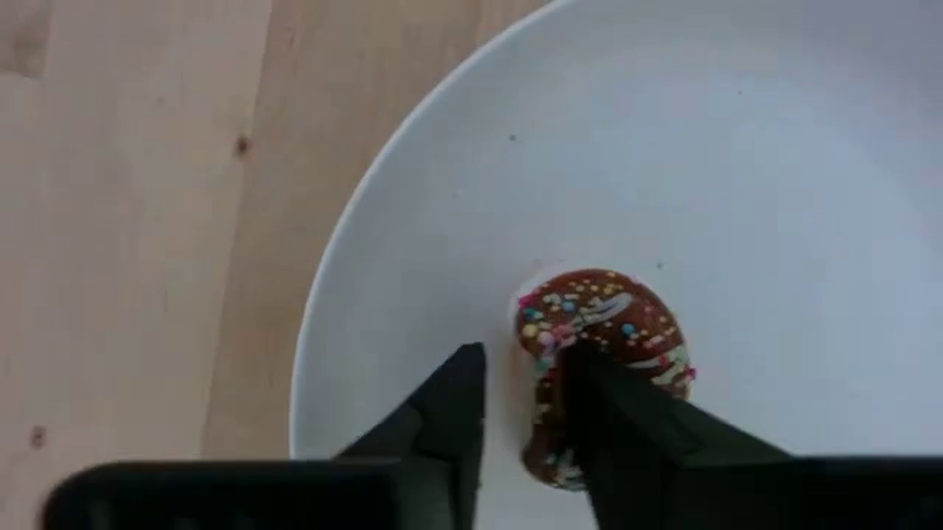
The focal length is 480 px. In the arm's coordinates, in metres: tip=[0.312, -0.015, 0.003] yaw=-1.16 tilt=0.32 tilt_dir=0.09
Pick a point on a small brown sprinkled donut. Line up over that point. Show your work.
Small brown sprinkled donut: at (603, 339)
Spot straight below the gripper: (519, 353)
Gap right in the image ≈ 0.016 m
Gap up in the image ≈ 0.005 m
Image right, in the arm's axes = (cos(yaw), sin(yaw)) = (cos(-1.16), sin(-1.16)) = (0.399, -0.917)
Image up, in the arm's axes = (-sin(yaw), cos(yaw)) = (0.917, 0.399)
Move = gap right × image right + gap up × image up = 0.016 × (0.399, -0.917) + 0.005 × (0.917, 0.399) = (0.011, -0.013) m
New position = tip + move = (0.312, -0.015) + (0.011, -0.013) = (0.323, -0.028) m
Distance to move = √(0.011² + (-0.013)²) = 0.017 m
Lined up to begin with (within 0.02 m)? 0.017 < 0.02, so yes
